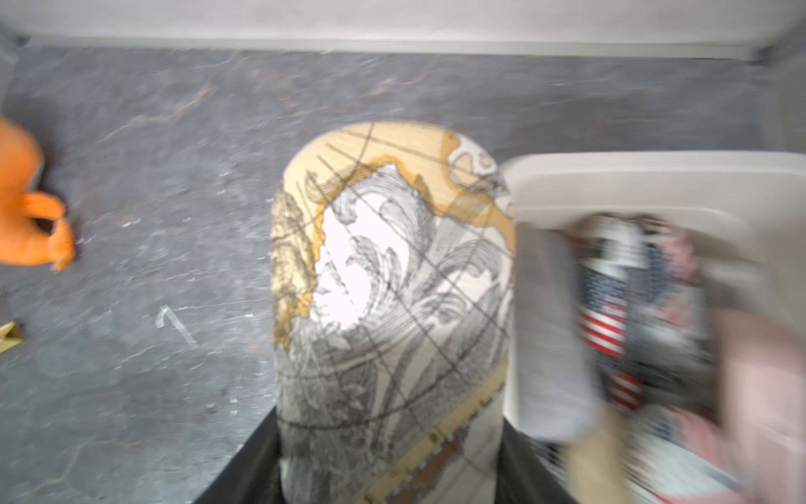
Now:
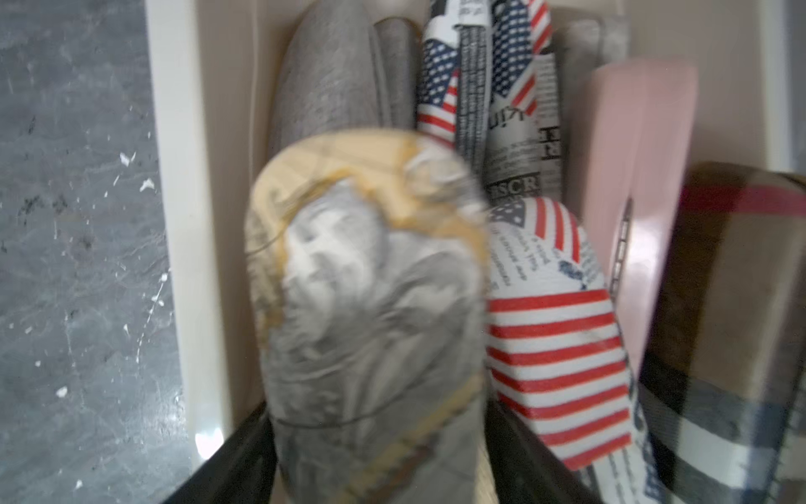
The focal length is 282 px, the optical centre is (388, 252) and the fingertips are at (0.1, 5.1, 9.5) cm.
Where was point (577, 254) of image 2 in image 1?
[724, 464]
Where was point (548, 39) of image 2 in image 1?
[697, 278]
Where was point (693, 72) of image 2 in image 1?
out of view
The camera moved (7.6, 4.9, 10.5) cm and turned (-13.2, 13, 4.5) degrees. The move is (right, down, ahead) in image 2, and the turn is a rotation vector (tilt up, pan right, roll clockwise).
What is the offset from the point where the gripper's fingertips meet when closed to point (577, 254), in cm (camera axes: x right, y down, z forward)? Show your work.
Match in image 1: (724, 464)
Lens distortion: small, but non-square pixels can throw off triangulation
Estimated depth ≈ 9.2 cm
Right of the camera = (x − centre x) × depth / focal length = (577 − 388) × 9.2 / 282 = 6.2 cm
Down from the camera = (y − centre y) × depth / focal length = (254 − 252) × 9.2 / 282 = 0.1 cm
From the fingertips = (right, down, depth) − fingertips = (6.2, 0.1, 9.2) − (0.1, 5.1, 9.5) = (6.1, -5.0, -0.3) cm
Between the fingers? no
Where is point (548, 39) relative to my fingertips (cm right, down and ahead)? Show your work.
Match in image 1: (697, 278)
Lens distortion: small, but non-square pixels can throw off triangulation
Estimated depth ≈ 14.4 cm
Right of the camera ≈ 8.2 cm
Down from the camera ≈ -10.2 cm
From the fingertips = (right, down, depth) − fingertips = (8.2, -10.2, 14.4) − (0.1, 5.1, 9.5) = (8.1, -15.3, 4.9) cm
Between the fingers? no
